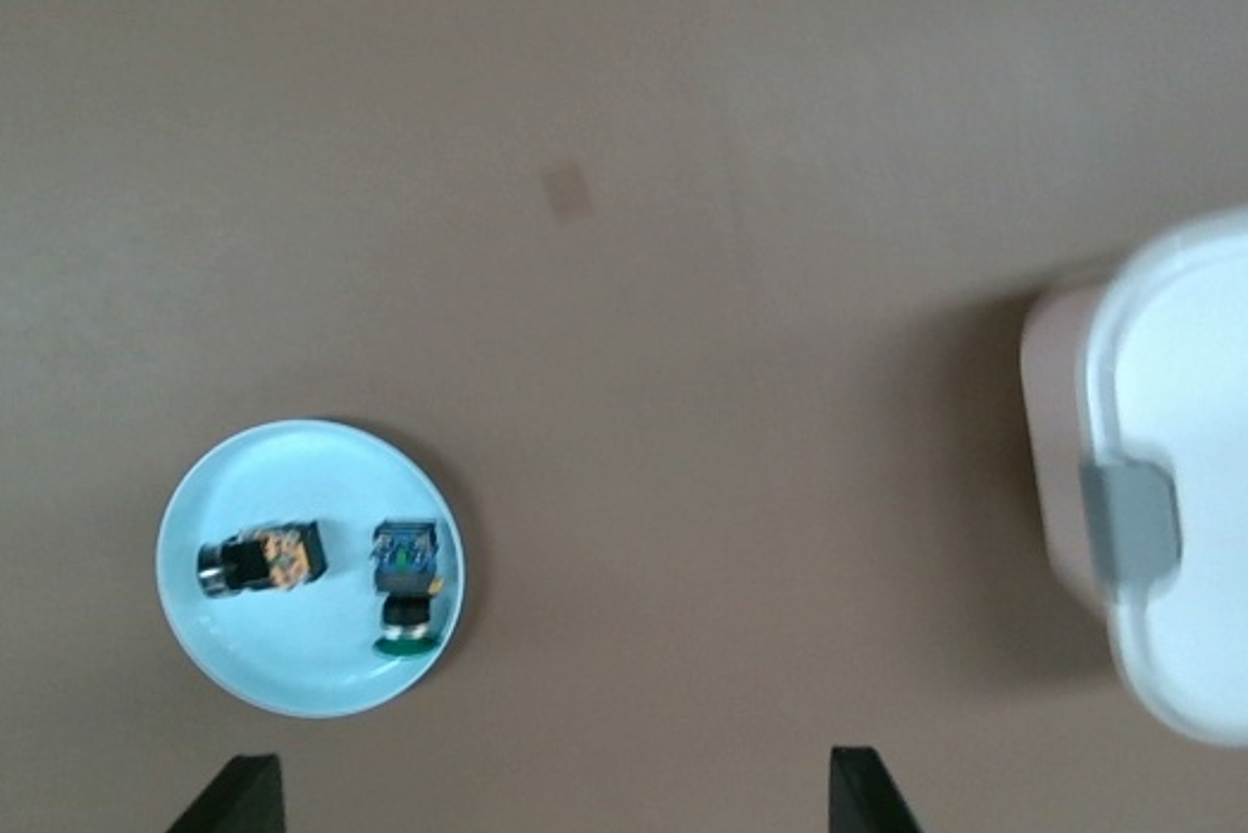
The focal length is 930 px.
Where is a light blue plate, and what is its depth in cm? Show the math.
Location: (292, 652)
Edge pixels: (158, 568), (464, 568)
Size in pixels = 464 - 158 = 306 px
Actual size ≈ 18.7 cm
Distance = focal length · actual size / size in pixels = 930 · 18.7 / 306 = 56.8 cm
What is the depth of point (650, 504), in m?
0.571
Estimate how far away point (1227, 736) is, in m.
0.434
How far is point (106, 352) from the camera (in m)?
0.559
